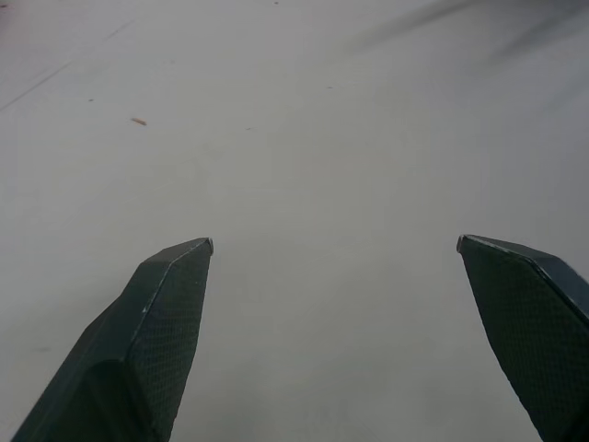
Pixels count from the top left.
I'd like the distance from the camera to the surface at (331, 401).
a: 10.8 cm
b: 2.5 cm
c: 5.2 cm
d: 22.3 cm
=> a
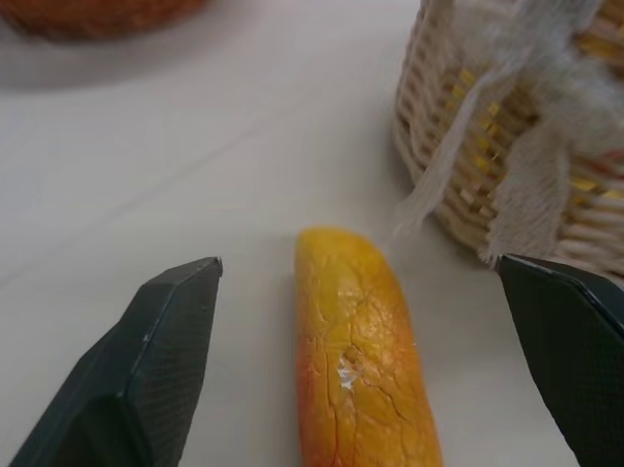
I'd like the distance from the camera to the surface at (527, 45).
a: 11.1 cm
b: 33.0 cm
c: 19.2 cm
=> a
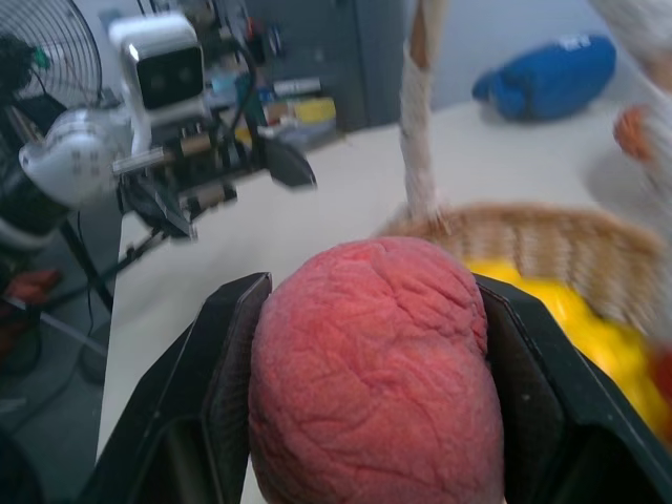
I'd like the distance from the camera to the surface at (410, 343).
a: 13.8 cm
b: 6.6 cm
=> b
